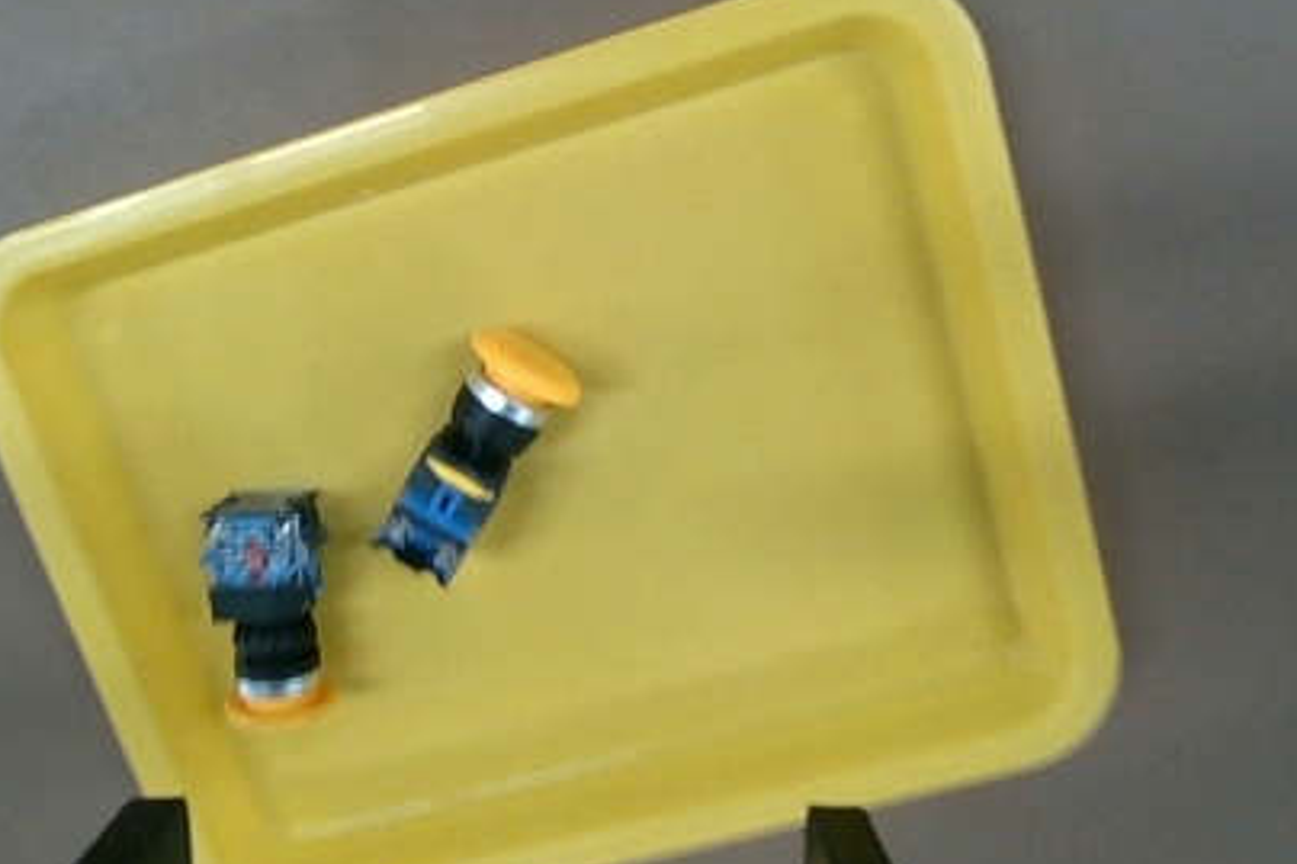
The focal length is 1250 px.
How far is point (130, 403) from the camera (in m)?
0.428
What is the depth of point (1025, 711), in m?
0.416
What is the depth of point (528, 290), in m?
0.409
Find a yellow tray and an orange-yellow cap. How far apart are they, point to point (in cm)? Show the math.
Yellow tray: pixel (772, 579), depth ~ 42.9 cm
Orange-yellow cap: pixel (515, 361), depth ~ 38.3 cm
Offset across the image ~ 11.3 cm
Depth offset = 42.9 - 38.3 = 4.6 cm
Total distance = sqrt(offset across the image**2 + depth offset**2) = sqrt(11.3**2 + 4.6**2) = 12.2 cm
